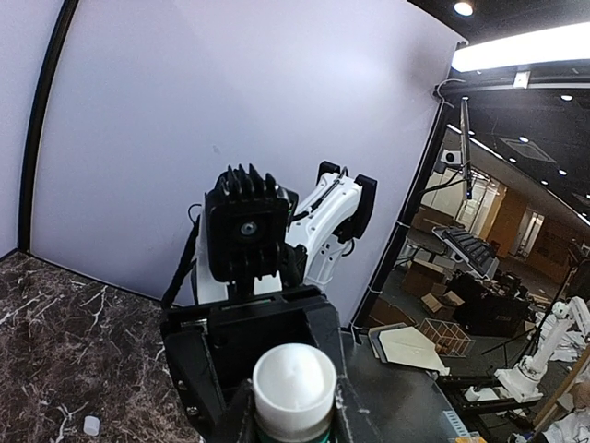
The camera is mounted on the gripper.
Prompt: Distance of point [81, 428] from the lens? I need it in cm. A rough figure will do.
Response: It's about 33 cm away.

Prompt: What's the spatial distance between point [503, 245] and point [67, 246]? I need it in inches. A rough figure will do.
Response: Roughly 197 in in a straight line.

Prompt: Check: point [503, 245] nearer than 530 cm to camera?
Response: yes

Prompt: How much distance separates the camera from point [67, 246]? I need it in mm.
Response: I'd say 739 mm.

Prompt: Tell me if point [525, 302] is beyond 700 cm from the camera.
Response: no

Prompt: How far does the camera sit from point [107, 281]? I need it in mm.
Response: I'd say 779 mm.

